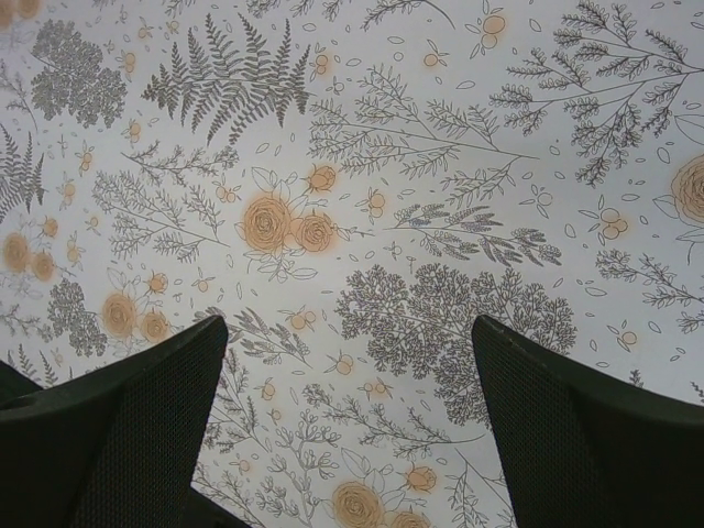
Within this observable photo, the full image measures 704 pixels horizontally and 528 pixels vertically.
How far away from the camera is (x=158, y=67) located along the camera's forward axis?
356 millimetres

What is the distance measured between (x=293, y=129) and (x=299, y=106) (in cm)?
1.7

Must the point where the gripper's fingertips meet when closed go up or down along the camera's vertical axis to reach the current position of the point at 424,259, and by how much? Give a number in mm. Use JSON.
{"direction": "up", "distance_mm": 26}

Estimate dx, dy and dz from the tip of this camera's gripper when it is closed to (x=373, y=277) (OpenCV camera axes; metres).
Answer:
(0.016, -0.013, 0.152)

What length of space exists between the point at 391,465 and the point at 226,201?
9.14 inches

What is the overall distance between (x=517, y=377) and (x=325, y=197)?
0.737 ft

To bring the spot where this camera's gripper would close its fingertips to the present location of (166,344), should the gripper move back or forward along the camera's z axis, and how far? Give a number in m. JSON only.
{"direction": "back", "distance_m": 0.035}

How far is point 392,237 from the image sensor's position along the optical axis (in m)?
0.29

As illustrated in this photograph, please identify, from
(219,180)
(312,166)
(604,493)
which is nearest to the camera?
(604,493)

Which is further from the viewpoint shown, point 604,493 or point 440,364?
point 440,364

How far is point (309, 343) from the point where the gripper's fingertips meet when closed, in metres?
0.18

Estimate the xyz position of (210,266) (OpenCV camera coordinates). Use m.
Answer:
(-0.114, -0.002, 0.347)

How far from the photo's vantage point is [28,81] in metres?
0.41

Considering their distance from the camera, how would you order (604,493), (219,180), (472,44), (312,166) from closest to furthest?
(604,493), (472,44), (312,166), (219,180)

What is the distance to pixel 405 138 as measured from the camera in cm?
28.9

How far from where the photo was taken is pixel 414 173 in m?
0.29

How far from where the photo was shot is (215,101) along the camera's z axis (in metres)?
0.34

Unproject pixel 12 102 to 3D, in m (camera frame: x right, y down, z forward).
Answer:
(-0.333, -0.163, 0.419)

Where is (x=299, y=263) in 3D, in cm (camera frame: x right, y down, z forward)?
(-3.9, -0.4, 32.0)

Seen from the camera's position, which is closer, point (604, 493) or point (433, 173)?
point (604, 493)

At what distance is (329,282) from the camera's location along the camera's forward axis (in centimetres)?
31.2

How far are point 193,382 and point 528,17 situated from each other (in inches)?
10.88

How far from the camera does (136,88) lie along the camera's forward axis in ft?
1.20

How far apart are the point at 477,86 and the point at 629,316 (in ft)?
0.55

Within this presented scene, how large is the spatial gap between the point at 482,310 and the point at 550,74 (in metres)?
0.15

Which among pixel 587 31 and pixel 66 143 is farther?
pixel 66 143

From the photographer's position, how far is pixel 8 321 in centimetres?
43.5
